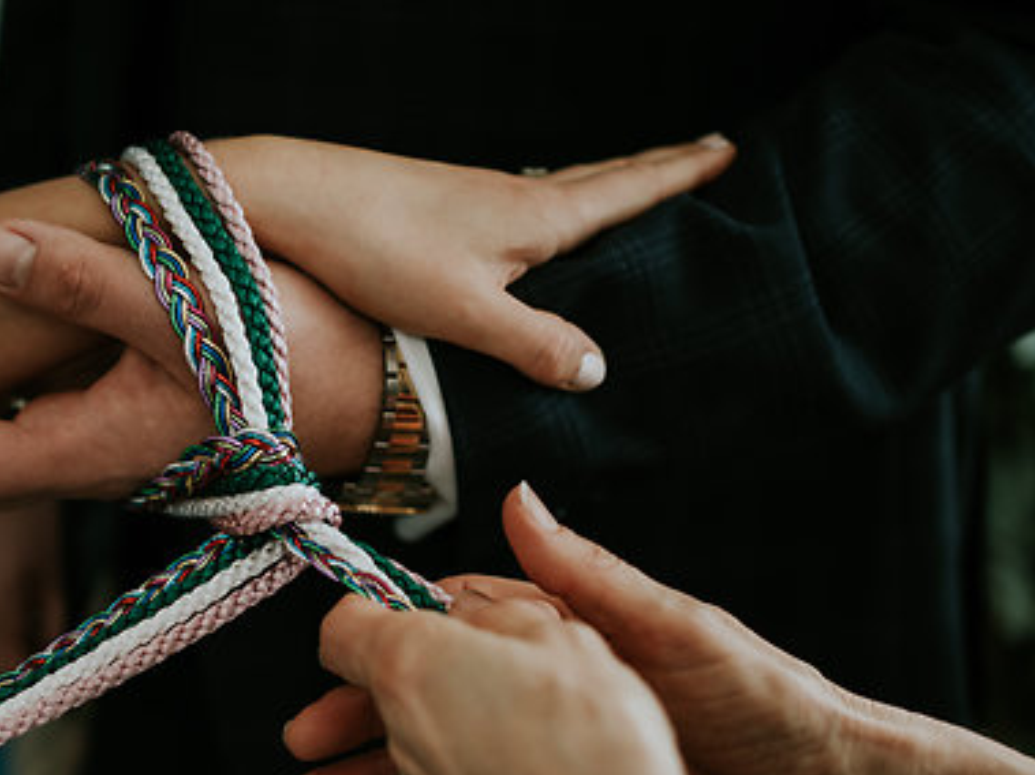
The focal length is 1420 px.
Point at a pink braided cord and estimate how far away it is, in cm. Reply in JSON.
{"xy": [28, 708], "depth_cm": 41.0}
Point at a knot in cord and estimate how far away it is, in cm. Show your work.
Pixel: (241, 484)
Opposite edges: (140, 489), (337, 506)
Size in pixels = sqrt((337 - 140)^2 + (506 - 489)^2) = 198 px
Actual size: about 5.9 cm
Distance = focal length * actual size / size in pixels = 1420 * 5.9 / 198 = 42.3 cm
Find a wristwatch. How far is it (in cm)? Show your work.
Pixel: (394, 448)
Opposite edges: (386, 514), (391, 331)
Size in pixels = sqrt((391 - 386)^2 + (514 - 331)^2) = 183 px
Actual size: about 6.1 cm
Distance = focal length * actual size / size in pixels = 1420 * 6.1 / 183 = 47.3 cm
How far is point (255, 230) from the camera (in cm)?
45.6
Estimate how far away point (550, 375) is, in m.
0.452
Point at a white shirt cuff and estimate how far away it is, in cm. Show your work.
Pixel: (435, 440)
Opposite edges: (419, 337), (432, 530)
Size in pixels = sqrt((432 - 419)^2 + (530 - 337)^2) = 193 px
Actual size: about 6.4 cm
Distance = focal length * actual size / size in pixels = 1420 * 6.4 / 193 = 47.1 cm
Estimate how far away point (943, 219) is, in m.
0.462
